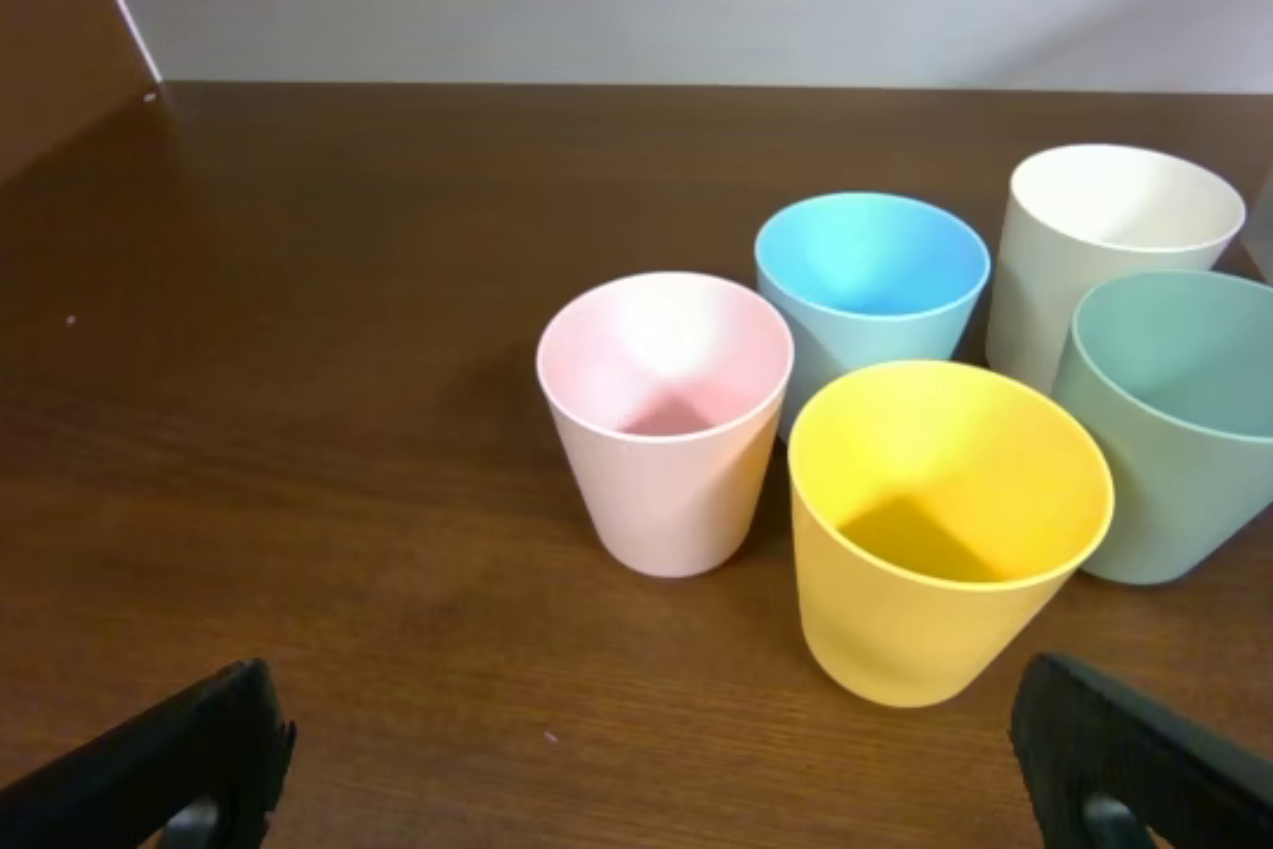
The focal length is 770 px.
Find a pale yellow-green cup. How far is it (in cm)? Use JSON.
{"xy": [951, 475], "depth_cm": 23.2}
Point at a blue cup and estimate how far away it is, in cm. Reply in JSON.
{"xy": [873, 260], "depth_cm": 29.3}
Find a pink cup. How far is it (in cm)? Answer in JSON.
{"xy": [663, 362], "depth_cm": 26.9}
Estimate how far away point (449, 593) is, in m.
0.27
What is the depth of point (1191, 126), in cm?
49.0
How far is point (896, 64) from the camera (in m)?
0.55
